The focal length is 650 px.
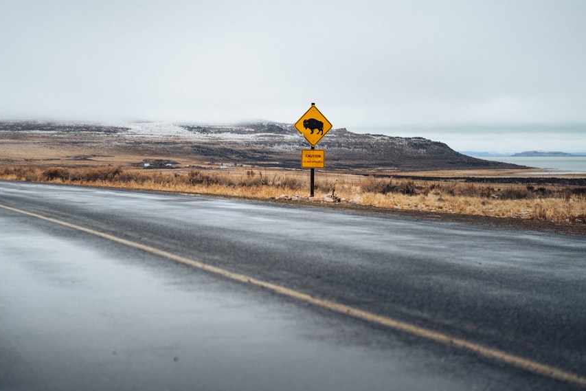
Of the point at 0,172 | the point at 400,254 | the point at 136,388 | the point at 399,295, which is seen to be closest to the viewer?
the point at 136,388

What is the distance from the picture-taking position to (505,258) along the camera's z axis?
9.36m

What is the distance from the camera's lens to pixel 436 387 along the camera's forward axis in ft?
12.9

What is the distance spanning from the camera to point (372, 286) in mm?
6887

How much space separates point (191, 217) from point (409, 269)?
313 inches

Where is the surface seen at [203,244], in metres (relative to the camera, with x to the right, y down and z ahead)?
(-1.40, 0.78, 10.10)

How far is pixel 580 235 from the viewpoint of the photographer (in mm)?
13698

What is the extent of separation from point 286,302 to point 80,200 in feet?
52.9

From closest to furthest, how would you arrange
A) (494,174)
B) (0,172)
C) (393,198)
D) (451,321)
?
1. (451,321)
2. (393,198)
3. (0,172)
4. (494,174)

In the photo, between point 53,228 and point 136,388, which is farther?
point 53,228

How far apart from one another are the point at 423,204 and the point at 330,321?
18.5m

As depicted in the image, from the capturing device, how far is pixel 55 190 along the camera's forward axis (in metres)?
28.1

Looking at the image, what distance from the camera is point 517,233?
13.4m

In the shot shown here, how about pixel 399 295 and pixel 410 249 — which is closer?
pixel 399 295

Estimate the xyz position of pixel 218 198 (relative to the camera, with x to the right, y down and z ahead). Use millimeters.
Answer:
(-2812, 105, 24404)

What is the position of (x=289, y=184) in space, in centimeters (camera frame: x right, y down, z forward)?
(-20, -60, 3552)

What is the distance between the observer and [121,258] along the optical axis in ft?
29.0

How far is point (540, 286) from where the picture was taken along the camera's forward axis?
724cm

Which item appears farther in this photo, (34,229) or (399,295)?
(34,229)

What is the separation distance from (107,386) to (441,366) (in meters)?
2.15

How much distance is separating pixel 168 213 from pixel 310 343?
1184 cm

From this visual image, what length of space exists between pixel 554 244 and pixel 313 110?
568 inches

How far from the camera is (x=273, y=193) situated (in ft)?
89.7
